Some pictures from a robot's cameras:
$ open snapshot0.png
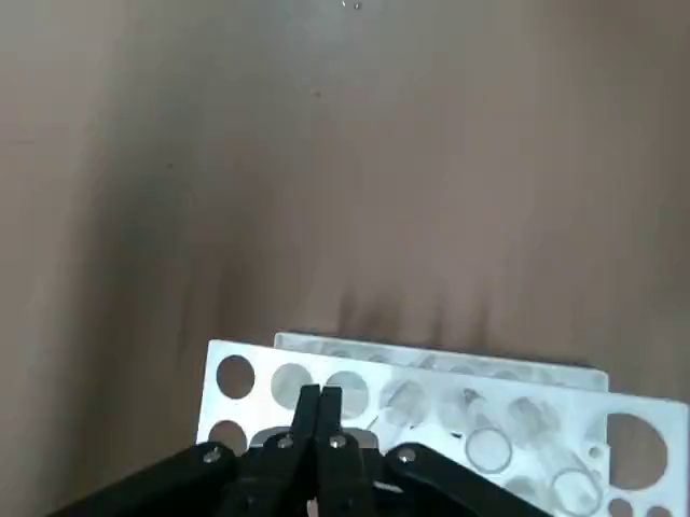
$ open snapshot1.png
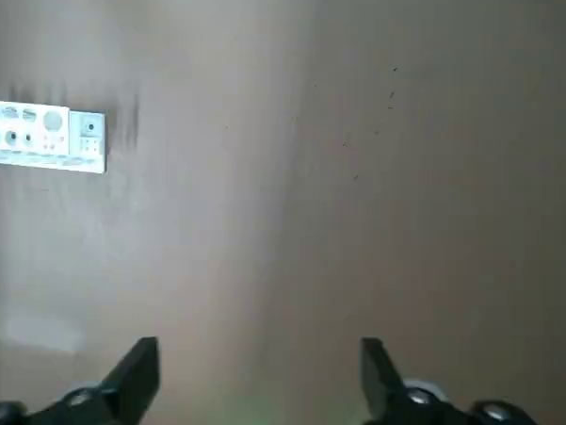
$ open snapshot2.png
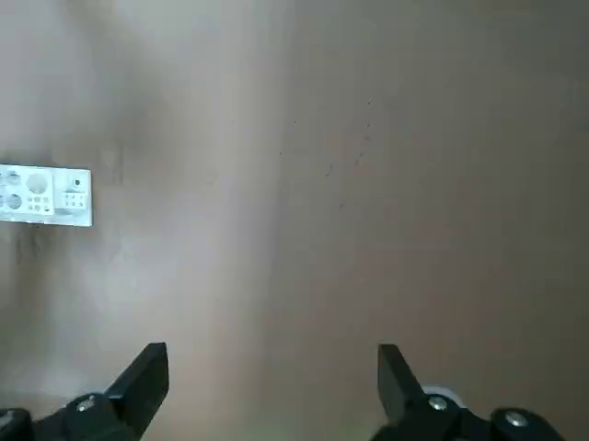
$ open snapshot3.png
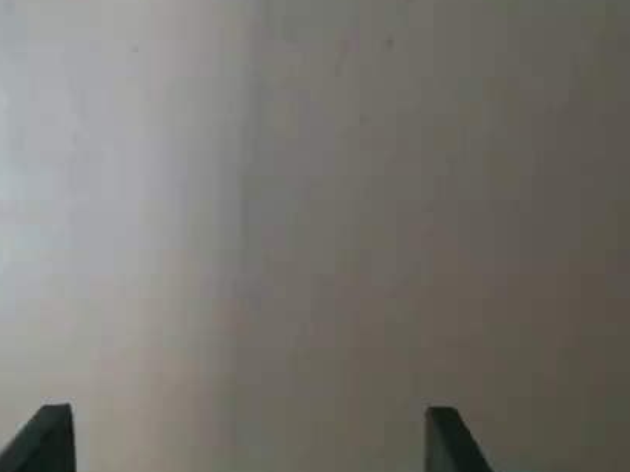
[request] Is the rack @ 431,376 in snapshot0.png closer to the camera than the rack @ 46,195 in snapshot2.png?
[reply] Yes
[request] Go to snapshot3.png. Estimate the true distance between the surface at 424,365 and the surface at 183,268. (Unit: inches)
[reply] 10.5 in
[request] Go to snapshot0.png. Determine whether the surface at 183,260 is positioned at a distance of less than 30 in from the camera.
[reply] Yes
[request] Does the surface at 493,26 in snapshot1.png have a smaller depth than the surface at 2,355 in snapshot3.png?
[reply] Yes
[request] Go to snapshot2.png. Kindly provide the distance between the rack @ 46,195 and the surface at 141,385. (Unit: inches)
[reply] 24.9 in
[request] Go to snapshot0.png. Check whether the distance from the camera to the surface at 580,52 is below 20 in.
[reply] Yes
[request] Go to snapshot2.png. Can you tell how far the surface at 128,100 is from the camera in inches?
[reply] 23.5 in
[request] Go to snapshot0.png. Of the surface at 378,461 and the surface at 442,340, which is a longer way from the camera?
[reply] The surface at 442,340
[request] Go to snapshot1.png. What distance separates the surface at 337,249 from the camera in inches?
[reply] 23.7 in
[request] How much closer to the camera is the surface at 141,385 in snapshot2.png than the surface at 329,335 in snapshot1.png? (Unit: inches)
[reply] 20.1 in
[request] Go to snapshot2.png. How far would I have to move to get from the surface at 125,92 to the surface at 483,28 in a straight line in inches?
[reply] 23.0 in
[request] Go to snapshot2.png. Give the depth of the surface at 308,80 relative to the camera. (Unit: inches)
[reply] 22.5 in
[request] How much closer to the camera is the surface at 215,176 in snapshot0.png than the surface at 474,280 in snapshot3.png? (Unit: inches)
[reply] 10.1 in
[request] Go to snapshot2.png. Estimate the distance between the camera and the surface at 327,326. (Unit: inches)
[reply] 24.6 in
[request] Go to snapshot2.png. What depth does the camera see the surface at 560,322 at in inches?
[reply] 23.5 in
